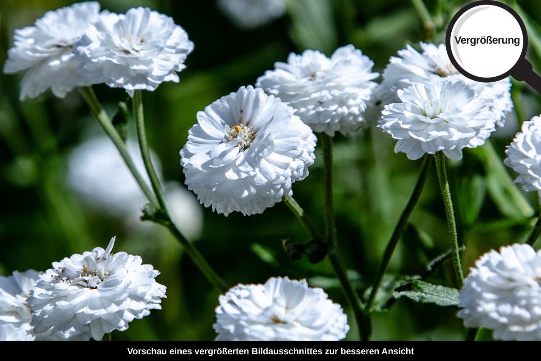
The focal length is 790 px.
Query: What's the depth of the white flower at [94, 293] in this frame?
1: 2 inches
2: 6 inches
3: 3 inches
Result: 3
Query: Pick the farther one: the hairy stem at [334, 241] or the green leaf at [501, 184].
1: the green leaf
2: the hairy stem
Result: 1
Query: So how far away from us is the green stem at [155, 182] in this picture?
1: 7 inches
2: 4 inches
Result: 2
